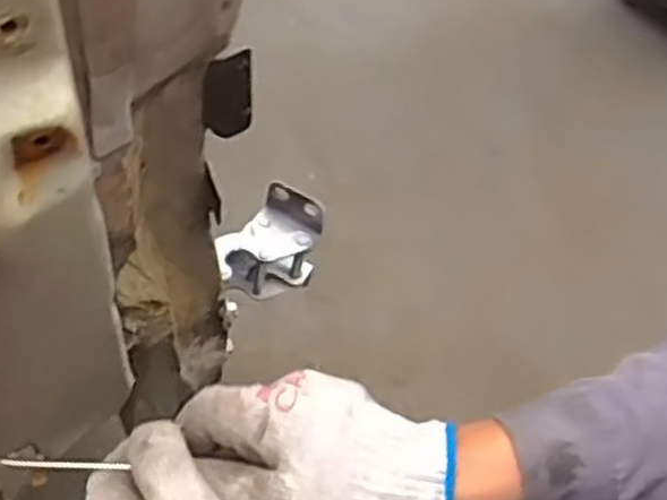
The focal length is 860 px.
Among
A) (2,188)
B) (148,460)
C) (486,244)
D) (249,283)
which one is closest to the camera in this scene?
(2,188)

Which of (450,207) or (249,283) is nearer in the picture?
(249,283)

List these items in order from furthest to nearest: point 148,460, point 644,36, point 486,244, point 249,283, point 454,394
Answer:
1. point 644,36
2. point 486,244
3. point 454,394
4. point 249,283
5. point 148,460

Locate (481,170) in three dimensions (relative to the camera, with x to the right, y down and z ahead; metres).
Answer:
(0.335, -0.181, 1.979)

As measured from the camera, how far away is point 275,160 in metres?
1.782

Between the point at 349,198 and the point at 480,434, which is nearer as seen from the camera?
the point at 480,434

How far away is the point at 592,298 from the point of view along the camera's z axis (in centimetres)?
195.3

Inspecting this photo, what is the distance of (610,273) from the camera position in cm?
200.6

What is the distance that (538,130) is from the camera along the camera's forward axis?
2049mm

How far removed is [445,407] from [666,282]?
0.658 meters

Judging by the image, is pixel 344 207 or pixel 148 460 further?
pixel 344 207

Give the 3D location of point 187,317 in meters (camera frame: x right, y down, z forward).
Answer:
(-0.110, 0.051, 0.640)

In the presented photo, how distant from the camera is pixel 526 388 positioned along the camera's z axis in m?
1.763

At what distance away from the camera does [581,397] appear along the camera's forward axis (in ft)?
1.410

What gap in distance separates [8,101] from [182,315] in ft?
1.172

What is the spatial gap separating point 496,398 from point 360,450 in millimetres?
1406

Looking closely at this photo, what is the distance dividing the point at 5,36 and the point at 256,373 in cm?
135.3

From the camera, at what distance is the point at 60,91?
30.3cm

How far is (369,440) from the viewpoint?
0.399 m

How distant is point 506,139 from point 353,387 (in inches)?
65.52

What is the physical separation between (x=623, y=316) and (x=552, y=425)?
64.66 inches

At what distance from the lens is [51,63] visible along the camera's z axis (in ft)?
0.983

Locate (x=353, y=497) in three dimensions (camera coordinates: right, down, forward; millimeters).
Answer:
(9, 111, 387)
